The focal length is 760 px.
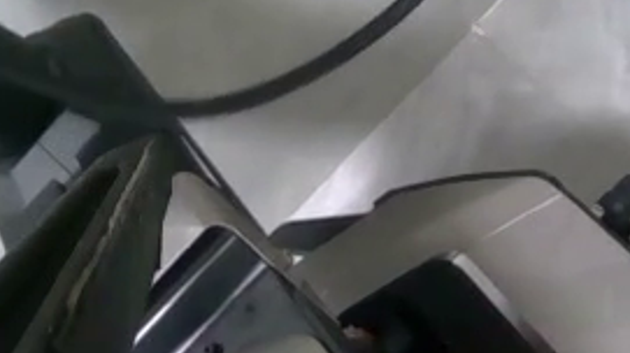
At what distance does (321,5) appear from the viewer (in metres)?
0.842

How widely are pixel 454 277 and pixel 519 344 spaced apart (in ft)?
0.279

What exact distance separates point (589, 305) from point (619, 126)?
0.246 meters

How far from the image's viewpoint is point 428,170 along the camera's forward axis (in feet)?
3.106

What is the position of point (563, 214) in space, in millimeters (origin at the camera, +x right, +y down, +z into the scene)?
(230, 35, 684)

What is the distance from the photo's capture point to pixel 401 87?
99.0cm

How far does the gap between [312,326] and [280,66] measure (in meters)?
0.412

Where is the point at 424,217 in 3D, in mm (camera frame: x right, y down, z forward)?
(106, 38, 728)

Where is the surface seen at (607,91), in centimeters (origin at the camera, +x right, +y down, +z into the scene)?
(33.2, -9.7, 83.2)

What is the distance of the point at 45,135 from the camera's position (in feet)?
1.851

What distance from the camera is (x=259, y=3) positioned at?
2.638 ft

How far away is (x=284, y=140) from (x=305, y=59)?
0.125m

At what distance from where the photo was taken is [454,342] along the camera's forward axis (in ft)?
2.247

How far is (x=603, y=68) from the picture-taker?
0.842m

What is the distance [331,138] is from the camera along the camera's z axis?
1.001 meters

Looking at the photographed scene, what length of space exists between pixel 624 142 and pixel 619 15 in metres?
0.158

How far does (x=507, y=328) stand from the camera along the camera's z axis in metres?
0.672
